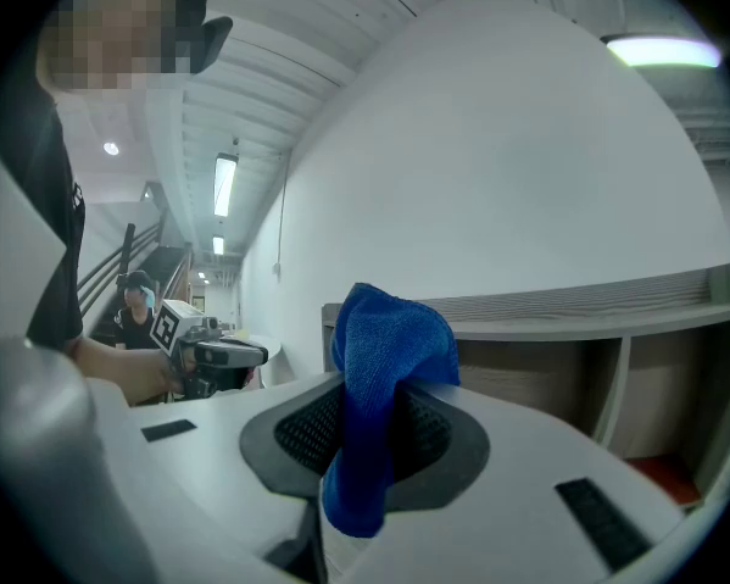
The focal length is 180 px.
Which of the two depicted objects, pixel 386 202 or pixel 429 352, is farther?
pixel 386 202

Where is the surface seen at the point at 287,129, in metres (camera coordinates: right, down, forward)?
(-0.746, -1.506, 1.299)

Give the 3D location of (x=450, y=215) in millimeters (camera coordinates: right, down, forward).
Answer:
(201, -181, 387)

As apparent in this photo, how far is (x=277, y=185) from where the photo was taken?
5.698 ft

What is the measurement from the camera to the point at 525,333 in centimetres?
18.1

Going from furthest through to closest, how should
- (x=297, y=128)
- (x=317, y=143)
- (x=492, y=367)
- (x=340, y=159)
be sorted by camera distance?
1. (x=297, y=128)
2. (x=317, y=143)
3. (x=340, y=159)
4. (x=492, y=367)

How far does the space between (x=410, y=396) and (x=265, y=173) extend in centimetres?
261.4

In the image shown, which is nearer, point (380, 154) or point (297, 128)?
point (380, 154)

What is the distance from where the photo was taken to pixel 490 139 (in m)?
0.29

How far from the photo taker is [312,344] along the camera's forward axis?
910 millimetres

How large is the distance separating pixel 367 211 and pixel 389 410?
24.97 inches

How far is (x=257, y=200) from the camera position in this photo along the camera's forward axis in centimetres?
232.7

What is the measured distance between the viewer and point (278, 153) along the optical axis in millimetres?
1568

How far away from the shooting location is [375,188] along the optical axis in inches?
23.00

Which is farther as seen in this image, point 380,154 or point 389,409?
point 380,154

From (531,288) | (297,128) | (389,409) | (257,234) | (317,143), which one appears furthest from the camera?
(257,234)

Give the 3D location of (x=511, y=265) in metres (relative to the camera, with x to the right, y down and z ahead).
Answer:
(0.279, -0.050, 0.291)

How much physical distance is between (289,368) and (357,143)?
139.7cm

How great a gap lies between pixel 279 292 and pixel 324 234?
75.1cm

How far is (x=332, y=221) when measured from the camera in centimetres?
79.7

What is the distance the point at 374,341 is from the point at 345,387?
0.093 ft

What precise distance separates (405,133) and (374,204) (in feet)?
0.88

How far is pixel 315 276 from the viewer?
90.1 centimetres
